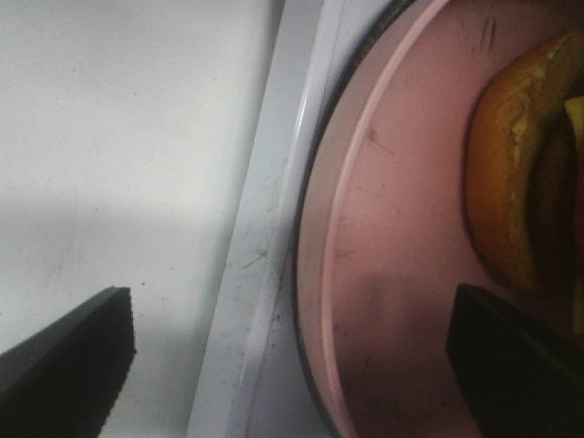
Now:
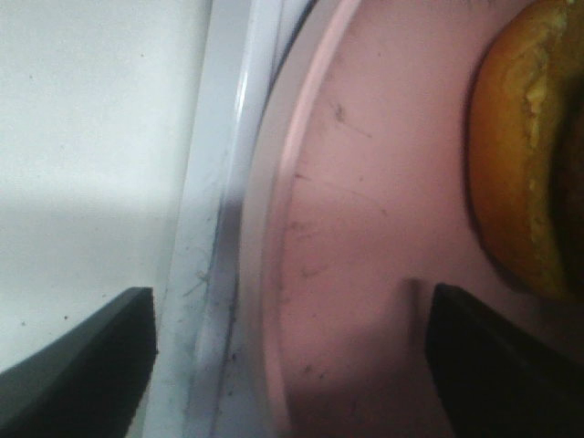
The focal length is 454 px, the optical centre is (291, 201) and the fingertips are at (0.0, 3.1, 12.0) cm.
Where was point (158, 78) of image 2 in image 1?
[227, 96]
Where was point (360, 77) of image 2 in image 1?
[388, 107]
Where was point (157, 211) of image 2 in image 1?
[220, 206]
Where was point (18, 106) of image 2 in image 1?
[124, 115]
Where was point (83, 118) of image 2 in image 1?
[169, 126]
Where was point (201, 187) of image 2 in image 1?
[261, 186]
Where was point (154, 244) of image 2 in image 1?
[216, 230]
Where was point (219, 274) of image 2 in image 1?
[275, 250]
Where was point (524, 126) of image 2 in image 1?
[509, 151]
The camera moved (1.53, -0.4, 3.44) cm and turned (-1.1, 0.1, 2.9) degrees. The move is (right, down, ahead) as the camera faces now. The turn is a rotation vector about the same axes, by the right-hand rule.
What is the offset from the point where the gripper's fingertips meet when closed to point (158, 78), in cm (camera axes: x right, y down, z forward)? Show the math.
Match in image 1: (227, 96)
Lens distortion: small
With the camera's turn undone = (227, 96) rotated by (1.1, -0.1, -2.9) degrees = (220, 90)
Disparity in x = 220 − 158 = 62 px
Pixels from centre = 220 − 291 = -71 px
Depth = (focal length × move right − pixels from centre × move ahead) ÷ disparity = (454 × 1.53 − (-71) × 3.44) ÷ 62 = (694.62 − (-244.24)) ÷ 62 = 938.86 ÷ 62 = 15.1 cm
Right of the camera = (x − centre x) × depth ÷ focal length = (158 − 291) × 15.1 ÷ 454 = -4.4 cm
Down from the camera = (y − centre y) × depth ÷ focal length = (78 − 201) × 15.1 ÷ 454 = -4.1 cm
From the fingertips = (right, down, depth) − fingertips = (-4.4, -4.1, 15.1) − (0.0, 3.1, 12.0) = (-4.4, -7.2, 3.1) cm
If I closed now, would that point be between the fingertips? no
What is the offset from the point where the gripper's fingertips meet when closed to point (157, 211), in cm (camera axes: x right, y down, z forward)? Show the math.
Match in image 1: (220, 206)
Lens distortion: small
With the camera's turn undone = (220, 206) rotated by (1.1, -0.1, -2.9) degrees = (219, 201)
Disparity in x = 219 − 157 = 62 px
Pixels from centre = 219 − 291 = -72 px
Depth = (focal length × move right − pixels from centre × move ahead) ÷ disparity = (454 × 1.53 − (-72) × 3.44) ÷ 62 = (694.62 − (-247.68)) ÷ 62 = 942.3 ÷ 62 = 15.2 cm
Right of the camera = (x − centre x) × depth ÷ focal length = (157 − 291) × 15.2 ÷ 454 = -4.5 cm
Down from the camera = (y − centre y) × depth ÷ focal length = (211 − 201) × 15.2 ÷ 454 = 0.3 cm
From the fingertips = (right, down, depth) − fingertips = (-4.5, 0.3, 15.2) − (0.0, 3.1, 12.0) = (-4.5, -2.8, 3.2) cm
If I closed now, would that point be between the fingertips? no
